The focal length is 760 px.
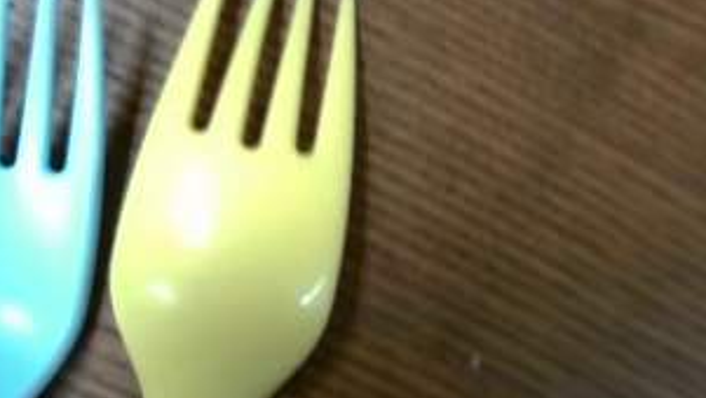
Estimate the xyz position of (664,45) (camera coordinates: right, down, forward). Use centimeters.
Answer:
(4.0, -2.0, 10.4)

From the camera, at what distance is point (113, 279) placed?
0.287ft

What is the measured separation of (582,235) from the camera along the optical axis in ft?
0.34

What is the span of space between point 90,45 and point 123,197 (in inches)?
0.76

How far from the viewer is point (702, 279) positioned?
0.10m

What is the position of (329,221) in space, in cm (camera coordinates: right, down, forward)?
(-0.3, 0.3, 9.0)

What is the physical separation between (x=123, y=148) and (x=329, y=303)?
3.3 cm

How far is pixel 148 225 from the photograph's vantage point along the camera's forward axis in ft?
0.28

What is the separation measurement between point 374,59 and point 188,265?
1.43 inches

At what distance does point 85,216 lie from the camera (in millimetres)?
90

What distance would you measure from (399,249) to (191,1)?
0.04 meters

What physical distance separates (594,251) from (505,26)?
0.104 feet

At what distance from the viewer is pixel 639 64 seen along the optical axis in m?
0.10

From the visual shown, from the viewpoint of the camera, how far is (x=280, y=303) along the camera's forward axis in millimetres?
88

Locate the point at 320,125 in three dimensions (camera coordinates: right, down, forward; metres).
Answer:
(-0.004, -0.009, 0.094)

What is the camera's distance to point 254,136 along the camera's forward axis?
3.78 inches

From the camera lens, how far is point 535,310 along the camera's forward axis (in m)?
0.10

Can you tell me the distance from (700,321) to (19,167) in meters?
0.09
